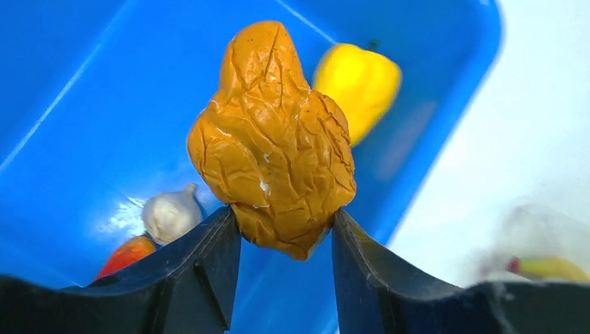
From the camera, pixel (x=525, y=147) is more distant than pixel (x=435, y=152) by 6 in.
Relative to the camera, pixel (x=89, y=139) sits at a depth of 12 in.
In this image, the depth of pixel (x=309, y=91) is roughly 5 in.
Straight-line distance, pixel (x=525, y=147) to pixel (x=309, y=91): 14 in.
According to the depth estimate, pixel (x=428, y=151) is 9 in from the camera.
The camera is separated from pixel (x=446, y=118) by 9 in.
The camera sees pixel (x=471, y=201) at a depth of 14 in.
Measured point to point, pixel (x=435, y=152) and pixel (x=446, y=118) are 1 in apart.
